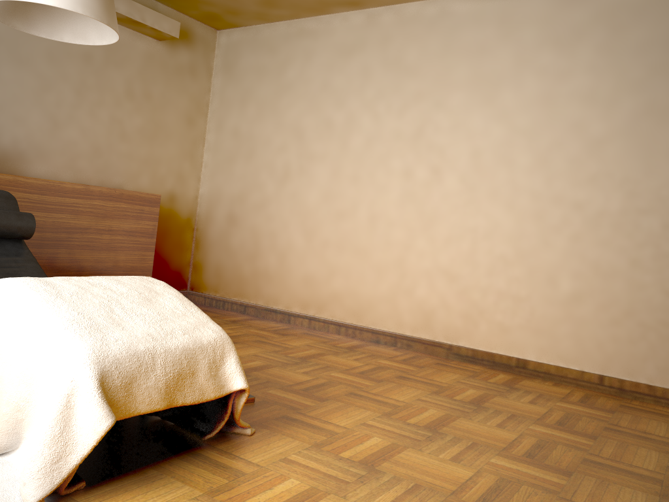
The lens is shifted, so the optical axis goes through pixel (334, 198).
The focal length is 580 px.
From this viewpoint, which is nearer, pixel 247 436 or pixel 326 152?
pixel 247 436

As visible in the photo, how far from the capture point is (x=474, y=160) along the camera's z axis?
3.84m

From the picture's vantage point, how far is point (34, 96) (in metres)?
3.92

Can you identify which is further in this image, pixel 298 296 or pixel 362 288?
pixel 298 296

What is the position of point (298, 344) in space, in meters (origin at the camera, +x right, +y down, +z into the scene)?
(-0.24, 0.95, 3.78)

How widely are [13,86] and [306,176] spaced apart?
6.96 ft

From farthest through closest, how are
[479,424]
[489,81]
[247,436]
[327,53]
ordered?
[327,53]
[489,81]
[479,424]
[247,436]

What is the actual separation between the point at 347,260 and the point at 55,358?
9.37 ft

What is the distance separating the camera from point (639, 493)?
6.26ft

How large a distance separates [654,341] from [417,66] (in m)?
2.30

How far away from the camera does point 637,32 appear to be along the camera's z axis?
11.1ft

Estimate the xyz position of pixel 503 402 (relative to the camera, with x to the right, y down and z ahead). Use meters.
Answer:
(0.84, 1.01, 2.85)

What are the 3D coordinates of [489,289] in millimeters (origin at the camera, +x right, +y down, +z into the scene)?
(993, 581, 3694)

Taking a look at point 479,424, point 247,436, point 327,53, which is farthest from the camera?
point 327,53

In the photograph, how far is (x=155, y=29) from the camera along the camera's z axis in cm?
445

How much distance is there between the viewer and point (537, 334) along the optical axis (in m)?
3.51

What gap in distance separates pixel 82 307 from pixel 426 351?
8.60 ft

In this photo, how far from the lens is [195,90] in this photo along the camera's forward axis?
511 cm

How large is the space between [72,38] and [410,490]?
2.09m

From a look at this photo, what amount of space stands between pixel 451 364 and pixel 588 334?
0.83m

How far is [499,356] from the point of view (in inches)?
142

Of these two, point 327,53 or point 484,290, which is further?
point 327,53

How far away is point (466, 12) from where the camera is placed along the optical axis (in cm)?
397
